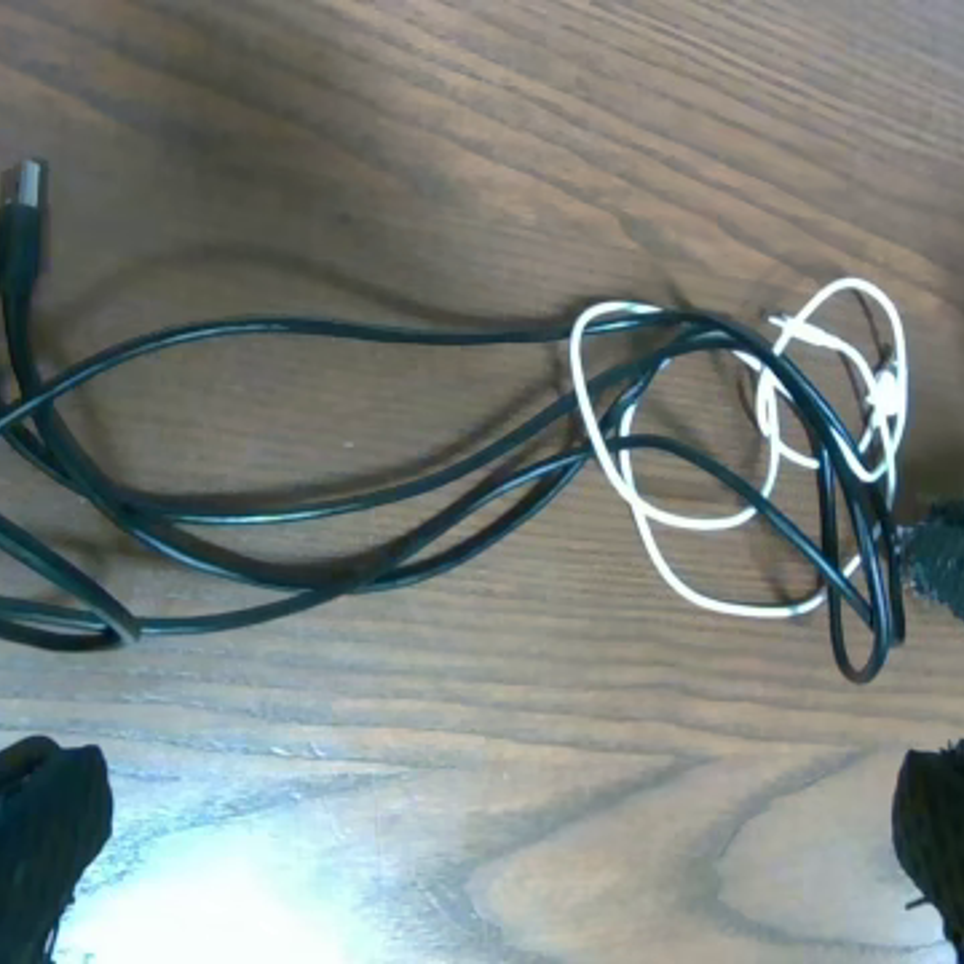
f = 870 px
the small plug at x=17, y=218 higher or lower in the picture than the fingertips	Higher.
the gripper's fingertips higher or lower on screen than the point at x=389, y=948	Higher.
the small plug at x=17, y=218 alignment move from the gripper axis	Left: 13.0 cm; up: 3.5 cm.
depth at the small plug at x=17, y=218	22.8 cm.
